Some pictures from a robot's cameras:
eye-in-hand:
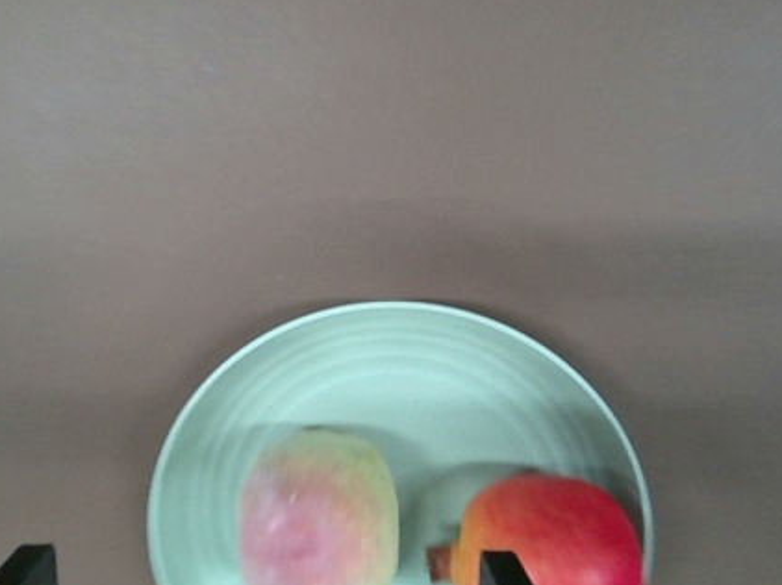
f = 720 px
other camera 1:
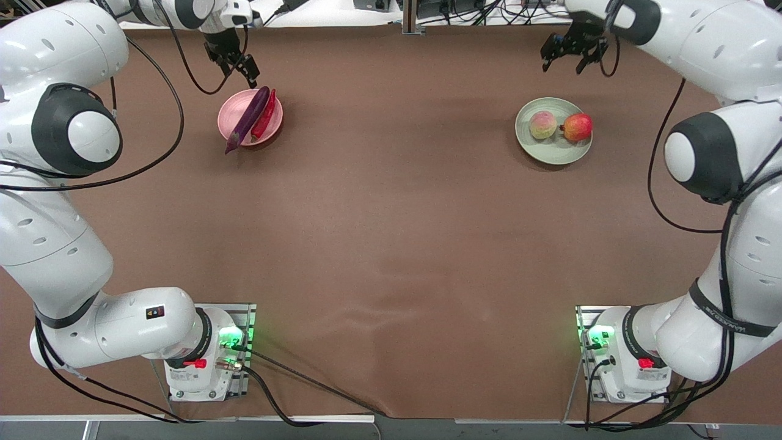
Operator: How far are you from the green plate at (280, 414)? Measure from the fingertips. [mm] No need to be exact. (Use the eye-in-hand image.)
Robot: approx. 169mm
